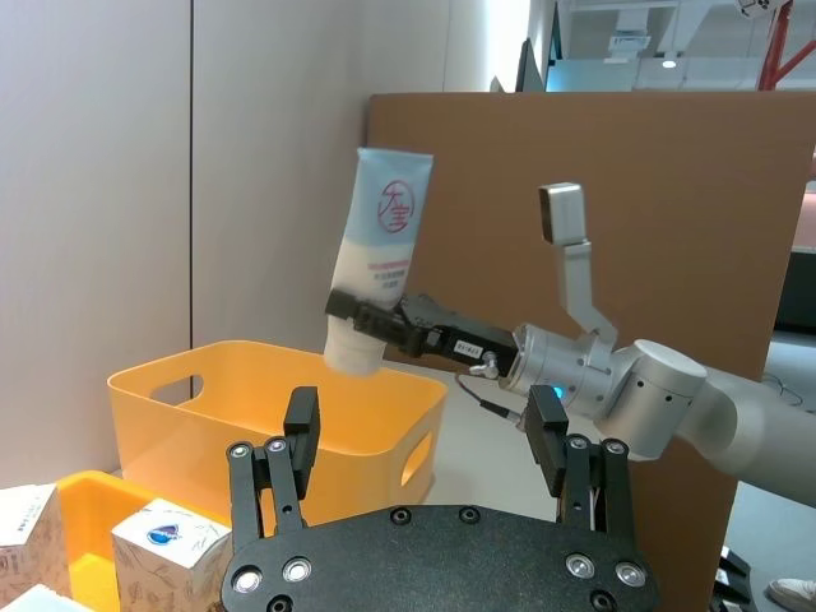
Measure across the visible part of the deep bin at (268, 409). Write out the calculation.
Physical size ≈ 30.6 cm
Edges: (115, 430), (438, 435)
Apparent size = √((438 - 115)² + (435 - 430)²) = 323 px
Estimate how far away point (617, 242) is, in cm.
83.3
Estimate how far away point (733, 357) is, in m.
0.790
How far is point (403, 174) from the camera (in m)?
0.348
